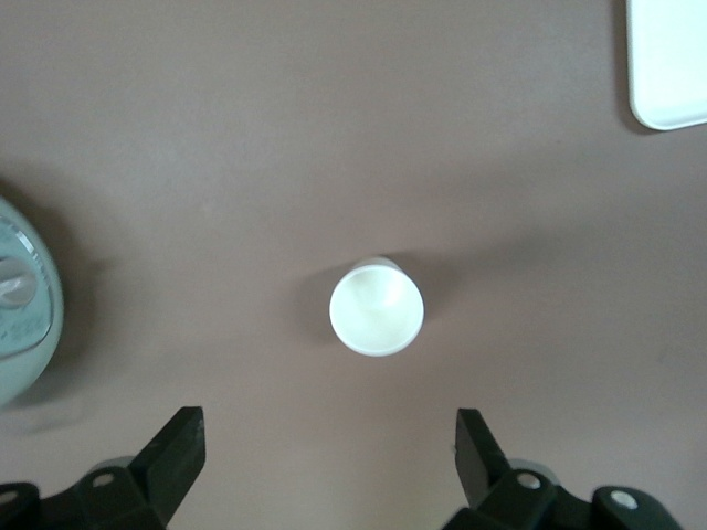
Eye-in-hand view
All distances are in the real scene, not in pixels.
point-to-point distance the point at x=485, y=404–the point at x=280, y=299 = 9.7 inches
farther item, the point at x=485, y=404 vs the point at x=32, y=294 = the point at x=485, y=404
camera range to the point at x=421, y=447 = 18.6 inches
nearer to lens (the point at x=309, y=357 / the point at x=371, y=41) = the point at x=371, y=41
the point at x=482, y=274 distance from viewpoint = 16.9 inches
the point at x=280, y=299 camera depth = 17.0 inches
